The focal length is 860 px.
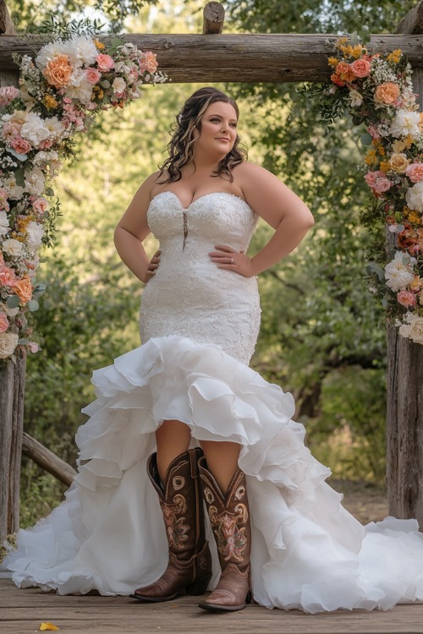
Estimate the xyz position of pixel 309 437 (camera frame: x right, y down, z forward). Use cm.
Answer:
(131, 161, 1146)

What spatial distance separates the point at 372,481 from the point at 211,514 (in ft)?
21.2

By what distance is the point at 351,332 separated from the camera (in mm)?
8461

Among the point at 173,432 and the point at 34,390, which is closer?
the point at 173,432

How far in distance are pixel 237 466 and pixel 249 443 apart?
0.16 meters

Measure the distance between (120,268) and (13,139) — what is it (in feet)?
28.1

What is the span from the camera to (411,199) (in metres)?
4.14

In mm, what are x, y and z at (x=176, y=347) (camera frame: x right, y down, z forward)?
(-141, 121, 3449)

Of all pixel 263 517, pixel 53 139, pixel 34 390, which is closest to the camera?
pixel 263 517

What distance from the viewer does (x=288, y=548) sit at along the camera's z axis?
341cm

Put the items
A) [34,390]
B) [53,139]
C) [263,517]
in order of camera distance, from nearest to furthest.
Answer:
1. [263,517]
2. [53,139]
3. [34,390]

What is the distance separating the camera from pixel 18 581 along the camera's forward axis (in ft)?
12.3

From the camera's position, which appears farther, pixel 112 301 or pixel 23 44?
pixel 112 301

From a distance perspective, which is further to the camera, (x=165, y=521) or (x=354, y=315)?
(x=354, y=315)

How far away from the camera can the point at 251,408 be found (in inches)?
133

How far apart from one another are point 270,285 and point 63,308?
170 inches

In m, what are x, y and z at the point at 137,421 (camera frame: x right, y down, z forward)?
(-0.31, 0.44, 3.62)

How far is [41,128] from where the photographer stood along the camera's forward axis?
13.4 ft

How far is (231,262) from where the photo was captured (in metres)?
3.68

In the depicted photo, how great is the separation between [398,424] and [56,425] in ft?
12.3

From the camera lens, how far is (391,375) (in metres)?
4.54

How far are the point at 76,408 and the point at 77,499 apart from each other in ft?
12.5

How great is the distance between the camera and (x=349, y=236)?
721cm
